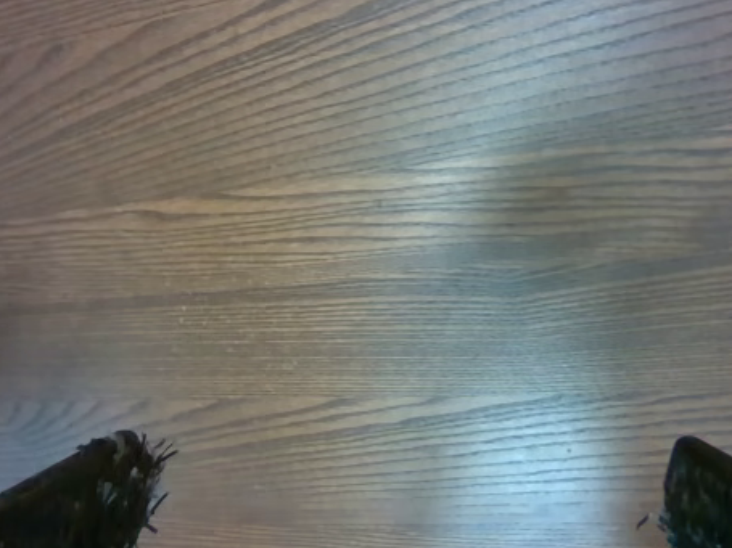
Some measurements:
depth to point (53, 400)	49.3 centimetres
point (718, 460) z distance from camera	7.6 centimetres
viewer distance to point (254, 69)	35.0 centimetres
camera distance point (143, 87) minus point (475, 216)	5.0 centimetres
